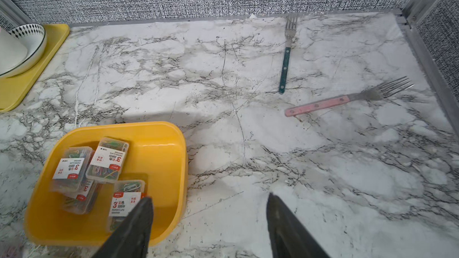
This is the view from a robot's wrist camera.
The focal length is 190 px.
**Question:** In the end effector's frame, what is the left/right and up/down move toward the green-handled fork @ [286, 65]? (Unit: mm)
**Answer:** Right by 165 millimetres, down by 32 millimetres.

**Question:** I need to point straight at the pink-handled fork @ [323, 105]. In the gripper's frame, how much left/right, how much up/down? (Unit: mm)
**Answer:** Right by 216 millimetres, down by 80 millimetres.

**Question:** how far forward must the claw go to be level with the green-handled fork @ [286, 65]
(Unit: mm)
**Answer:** 344 millimetres.

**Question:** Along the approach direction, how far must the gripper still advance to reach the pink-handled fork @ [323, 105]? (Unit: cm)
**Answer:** 26 centimetres.

